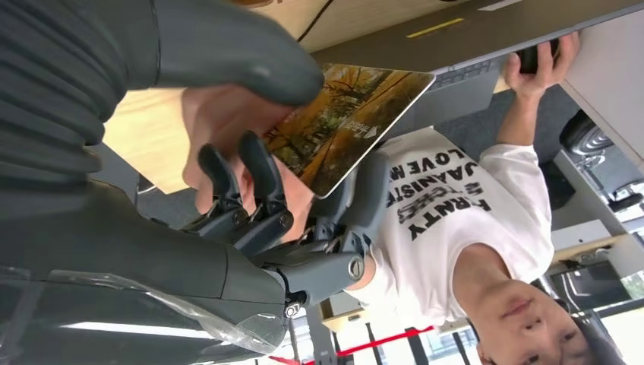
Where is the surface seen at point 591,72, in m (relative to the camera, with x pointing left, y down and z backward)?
(-0.462, -0.194, -0.553)

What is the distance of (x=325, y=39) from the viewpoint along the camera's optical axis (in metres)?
0.463

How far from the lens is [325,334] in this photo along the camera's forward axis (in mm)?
3089

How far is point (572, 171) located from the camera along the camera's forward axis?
104.99 inches

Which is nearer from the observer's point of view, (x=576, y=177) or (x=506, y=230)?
(x=506, y=230)

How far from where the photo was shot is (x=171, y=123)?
20.42 inches

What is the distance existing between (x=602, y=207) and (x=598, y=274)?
0.539 metres

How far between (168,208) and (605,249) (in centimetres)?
321.1

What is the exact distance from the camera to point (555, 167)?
9.271ft

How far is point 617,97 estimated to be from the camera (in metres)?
0.519

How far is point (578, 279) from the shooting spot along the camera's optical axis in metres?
2.621

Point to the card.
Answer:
(345,122)

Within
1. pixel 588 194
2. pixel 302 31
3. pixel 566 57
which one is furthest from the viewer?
pixel 588 194

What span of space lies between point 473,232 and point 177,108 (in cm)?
58.0

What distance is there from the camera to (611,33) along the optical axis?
0.499 m

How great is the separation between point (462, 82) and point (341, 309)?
209.2 cm

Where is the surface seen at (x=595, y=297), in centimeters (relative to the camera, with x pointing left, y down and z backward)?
(-217.4, 88.5, -257.5)

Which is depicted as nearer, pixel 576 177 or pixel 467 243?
pixel 467 243
